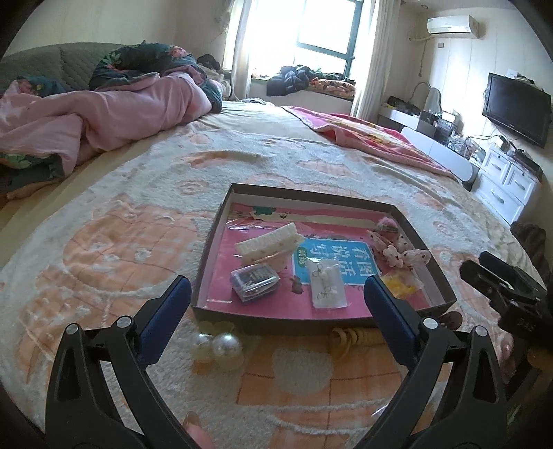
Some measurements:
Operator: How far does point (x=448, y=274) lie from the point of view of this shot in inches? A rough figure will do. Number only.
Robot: 11
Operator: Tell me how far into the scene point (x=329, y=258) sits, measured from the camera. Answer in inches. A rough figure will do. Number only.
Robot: 10
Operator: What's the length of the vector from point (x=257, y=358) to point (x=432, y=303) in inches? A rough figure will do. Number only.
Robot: 9
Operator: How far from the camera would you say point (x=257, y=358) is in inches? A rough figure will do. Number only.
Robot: 6
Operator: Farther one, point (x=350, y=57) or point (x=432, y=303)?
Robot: point (x=350, y=57)
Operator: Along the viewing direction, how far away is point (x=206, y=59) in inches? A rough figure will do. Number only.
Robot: 76
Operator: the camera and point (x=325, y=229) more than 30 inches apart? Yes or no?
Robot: no
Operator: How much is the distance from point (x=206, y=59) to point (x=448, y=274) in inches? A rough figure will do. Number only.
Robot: 112
